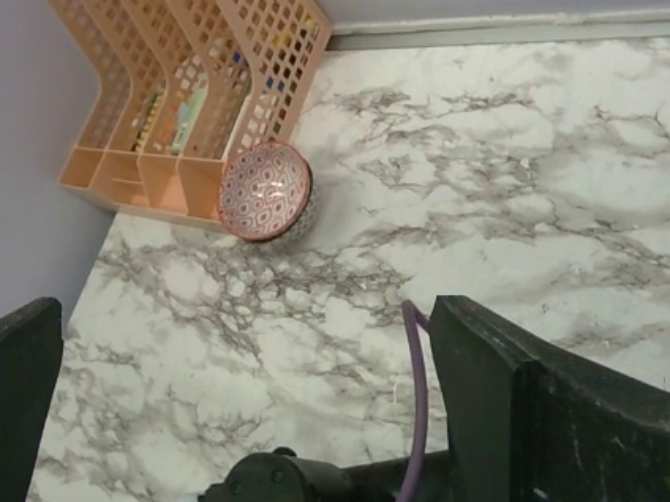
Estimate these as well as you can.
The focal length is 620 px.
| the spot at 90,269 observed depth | 38 inches |
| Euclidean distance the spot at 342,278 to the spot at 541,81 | 12 inches |
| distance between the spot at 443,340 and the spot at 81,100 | 35 inches |
